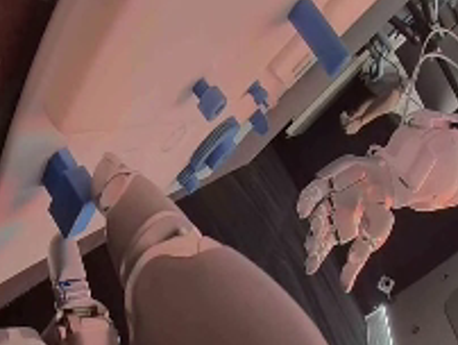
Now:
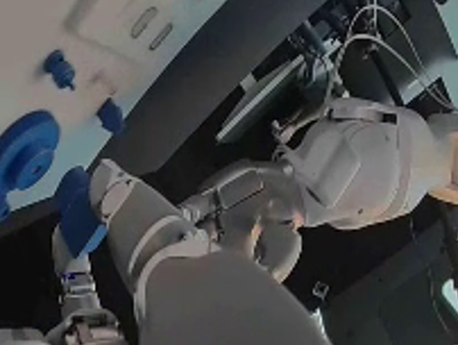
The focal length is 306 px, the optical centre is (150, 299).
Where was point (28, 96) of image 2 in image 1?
[233, 107]
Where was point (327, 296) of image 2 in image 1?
[392, 291]
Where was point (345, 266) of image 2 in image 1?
[411, 261]
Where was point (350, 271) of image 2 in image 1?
[416, 266]
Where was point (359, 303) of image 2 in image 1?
[424, 298]
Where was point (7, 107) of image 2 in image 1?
[223, 114]
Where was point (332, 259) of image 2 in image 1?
[398, 253]
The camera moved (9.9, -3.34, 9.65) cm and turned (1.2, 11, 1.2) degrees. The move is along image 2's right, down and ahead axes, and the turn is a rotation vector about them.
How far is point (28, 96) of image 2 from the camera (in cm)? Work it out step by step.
In image 1: (233, 107)
Lens distortion: too large to triangulate
Depth ≈ 16.7 cm
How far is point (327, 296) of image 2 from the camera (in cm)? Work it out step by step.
In image 1: (392, 291)
Lens distortion: too large to triangulate
Depth ≈ 278.0 cm
